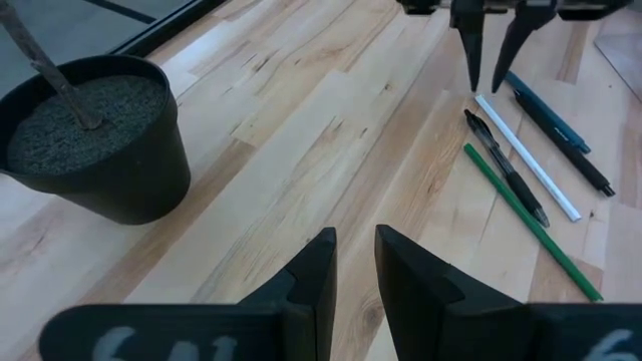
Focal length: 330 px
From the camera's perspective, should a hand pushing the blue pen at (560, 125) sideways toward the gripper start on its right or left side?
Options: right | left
right
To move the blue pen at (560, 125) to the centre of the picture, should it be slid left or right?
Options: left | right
left
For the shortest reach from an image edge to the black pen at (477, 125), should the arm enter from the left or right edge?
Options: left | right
right
